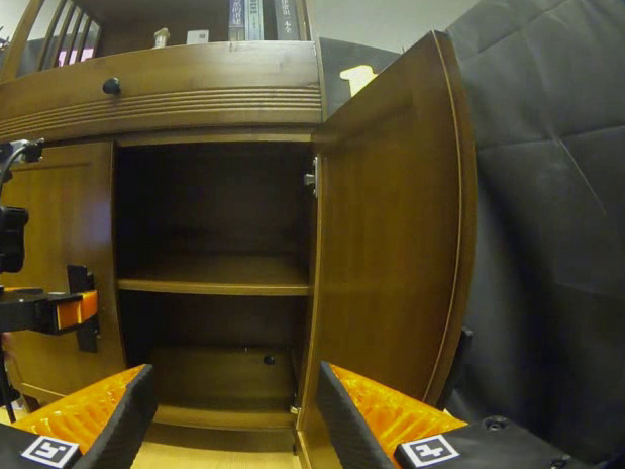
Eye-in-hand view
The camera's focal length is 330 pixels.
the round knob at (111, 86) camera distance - 13.4 inches
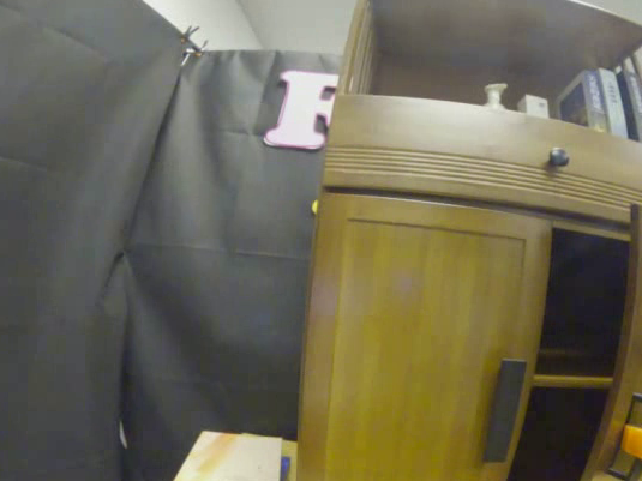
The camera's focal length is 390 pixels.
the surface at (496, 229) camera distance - 17.0 inches
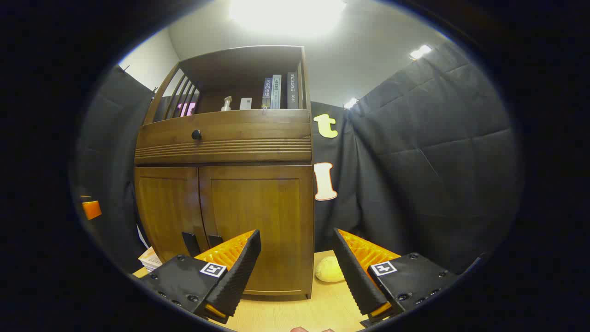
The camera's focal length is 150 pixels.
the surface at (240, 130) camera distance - 12.9 inches
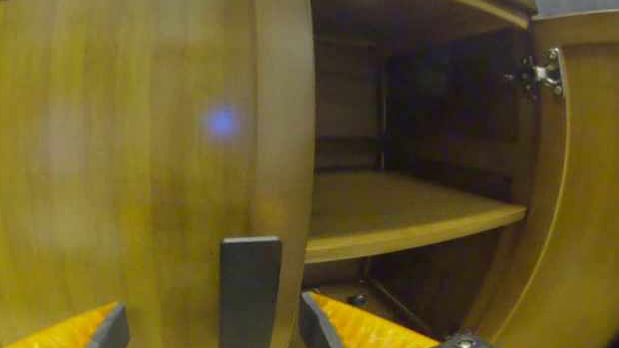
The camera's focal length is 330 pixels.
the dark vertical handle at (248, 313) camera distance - 6.6 inches
